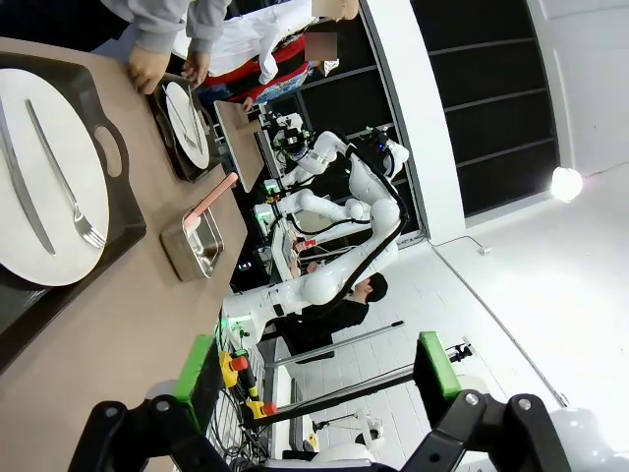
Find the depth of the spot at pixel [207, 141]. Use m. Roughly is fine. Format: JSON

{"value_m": 1.1}

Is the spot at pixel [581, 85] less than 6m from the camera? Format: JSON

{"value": true}

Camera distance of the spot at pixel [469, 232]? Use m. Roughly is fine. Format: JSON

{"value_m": 4.9}

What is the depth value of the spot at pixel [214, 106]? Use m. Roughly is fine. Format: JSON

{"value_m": 2.0}

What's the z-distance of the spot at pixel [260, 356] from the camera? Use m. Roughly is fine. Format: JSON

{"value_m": 1.4}

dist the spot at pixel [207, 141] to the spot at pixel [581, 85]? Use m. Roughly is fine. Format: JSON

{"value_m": 5.2}

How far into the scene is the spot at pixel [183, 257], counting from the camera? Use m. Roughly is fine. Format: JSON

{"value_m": 0.6}

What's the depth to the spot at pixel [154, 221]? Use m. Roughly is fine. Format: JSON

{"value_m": 0.6}

